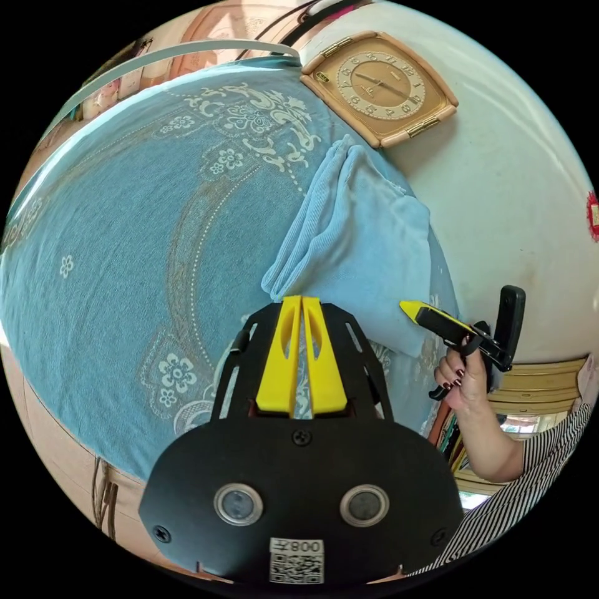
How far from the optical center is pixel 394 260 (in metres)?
0.440

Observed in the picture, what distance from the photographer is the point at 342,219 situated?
0.360 meters

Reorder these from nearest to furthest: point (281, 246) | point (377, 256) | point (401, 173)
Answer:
point (281, 246) < point (377, 256) < point (401, 173)

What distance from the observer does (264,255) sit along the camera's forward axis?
29.5 cm

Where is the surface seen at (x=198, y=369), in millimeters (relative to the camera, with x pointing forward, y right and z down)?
(224, -157, 98)

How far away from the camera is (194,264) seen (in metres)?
0.230

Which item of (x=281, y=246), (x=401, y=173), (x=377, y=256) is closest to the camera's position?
(x=281, y=246)

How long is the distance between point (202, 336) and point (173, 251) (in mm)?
136

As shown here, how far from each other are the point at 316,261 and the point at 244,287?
0.439ft

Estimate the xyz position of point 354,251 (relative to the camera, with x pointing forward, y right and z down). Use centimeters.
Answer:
(37.9, 11.7, -11.9)

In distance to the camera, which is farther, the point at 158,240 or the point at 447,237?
the point at 447,237

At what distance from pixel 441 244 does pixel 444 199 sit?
0.339 metres

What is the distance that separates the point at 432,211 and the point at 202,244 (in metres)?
1.224

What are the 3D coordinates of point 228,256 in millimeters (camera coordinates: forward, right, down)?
(261, -121, -76)

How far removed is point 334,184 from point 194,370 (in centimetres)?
47.0

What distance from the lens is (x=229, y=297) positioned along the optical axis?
25.9 centimetres

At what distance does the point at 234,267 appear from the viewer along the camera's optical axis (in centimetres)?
26.7

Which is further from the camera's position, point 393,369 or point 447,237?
point 447,237

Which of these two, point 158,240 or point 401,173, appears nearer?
point 158,240

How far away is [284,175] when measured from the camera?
32.1 cm

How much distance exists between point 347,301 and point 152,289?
0.351m

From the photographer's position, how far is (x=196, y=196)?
22.9 cm

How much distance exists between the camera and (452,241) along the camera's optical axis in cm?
88.9
